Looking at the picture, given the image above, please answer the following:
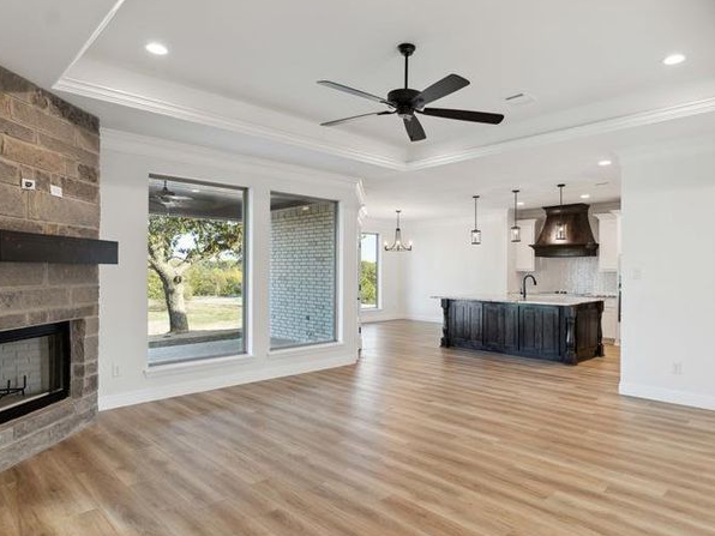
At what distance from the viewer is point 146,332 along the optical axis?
5.19m

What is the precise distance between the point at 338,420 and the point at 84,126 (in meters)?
3.28

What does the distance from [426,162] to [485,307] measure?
2882mm

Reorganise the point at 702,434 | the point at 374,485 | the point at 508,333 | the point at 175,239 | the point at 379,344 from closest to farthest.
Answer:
the point at 374,485, the point at 702,434, the point at 175,239, the point at 508,333, the point at 379,344

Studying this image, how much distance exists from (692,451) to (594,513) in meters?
1.43

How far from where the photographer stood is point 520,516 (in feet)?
8.36

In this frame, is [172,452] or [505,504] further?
[172,452]

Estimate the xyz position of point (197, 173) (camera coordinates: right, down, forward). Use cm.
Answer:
(-170, -102, 554)

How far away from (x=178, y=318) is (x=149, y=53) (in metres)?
2.80

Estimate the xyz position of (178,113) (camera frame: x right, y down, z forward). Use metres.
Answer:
(-1.52, -1.34, 4.45)

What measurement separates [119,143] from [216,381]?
8.72ft

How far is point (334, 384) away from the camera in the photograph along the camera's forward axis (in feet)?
18.8

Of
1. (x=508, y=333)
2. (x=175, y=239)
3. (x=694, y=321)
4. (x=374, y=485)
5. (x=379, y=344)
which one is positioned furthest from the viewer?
(x=379, y=344)

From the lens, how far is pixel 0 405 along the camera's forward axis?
12.1 ft

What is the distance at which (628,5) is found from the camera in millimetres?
2766

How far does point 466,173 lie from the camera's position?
647 cm

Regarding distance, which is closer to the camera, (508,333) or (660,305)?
(660,305)

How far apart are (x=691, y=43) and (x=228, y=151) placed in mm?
4430

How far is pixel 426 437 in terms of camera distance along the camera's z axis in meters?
3.84

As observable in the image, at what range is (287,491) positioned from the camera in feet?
9.80

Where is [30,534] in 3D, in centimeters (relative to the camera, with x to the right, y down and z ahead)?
(-163, 134, 264)

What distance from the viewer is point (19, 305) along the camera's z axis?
3651mm

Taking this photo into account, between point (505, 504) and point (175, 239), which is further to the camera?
point (175, 239)
